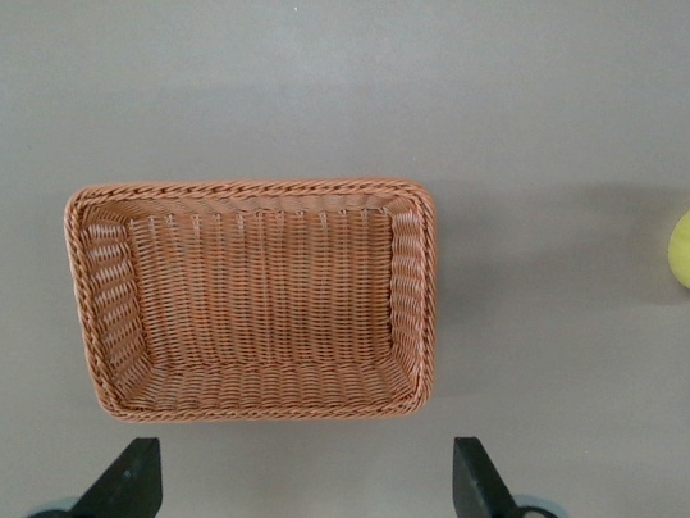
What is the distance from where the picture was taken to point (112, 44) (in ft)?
1.539

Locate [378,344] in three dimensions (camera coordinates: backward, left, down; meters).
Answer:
(-0.547, -0.036, 0.094)

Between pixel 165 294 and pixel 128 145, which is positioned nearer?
pixel 128 145

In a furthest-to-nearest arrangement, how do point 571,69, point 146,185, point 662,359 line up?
1. point 662,359
2. point 571,69
3. point 146,185

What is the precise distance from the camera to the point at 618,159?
511mm

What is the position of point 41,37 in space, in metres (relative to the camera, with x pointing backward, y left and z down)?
(-0.466, 0.289, -0.210)

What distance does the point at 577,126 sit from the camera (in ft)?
1.643

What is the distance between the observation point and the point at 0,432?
570 millimetres

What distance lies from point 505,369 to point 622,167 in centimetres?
25.1

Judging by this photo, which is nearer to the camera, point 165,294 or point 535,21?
point 535,21

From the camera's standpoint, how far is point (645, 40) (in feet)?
1.580

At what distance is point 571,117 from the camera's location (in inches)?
19.63

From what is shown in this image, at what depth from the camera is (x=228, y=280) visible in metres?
0.526

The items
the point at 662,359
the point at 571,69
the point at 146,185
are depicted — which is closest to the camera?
the point at 146,185

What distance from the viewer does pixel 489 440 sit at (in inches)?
23.24

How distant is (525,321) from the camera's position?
0.553 meters

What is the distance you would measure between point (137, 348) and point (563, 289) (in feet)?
1.541

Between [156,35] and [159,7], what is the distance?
0.025 metres

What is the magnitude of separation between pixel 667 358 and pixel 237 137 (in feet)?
1.767

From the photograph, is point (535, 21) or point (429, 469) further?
point (429, 469)

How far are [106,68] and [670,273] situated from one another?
0.624 m

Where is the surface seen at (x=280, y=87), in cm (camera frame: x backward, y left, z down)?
(-48.4, 6.3, -16.7)

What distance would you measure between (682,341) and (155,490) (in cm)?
60.9
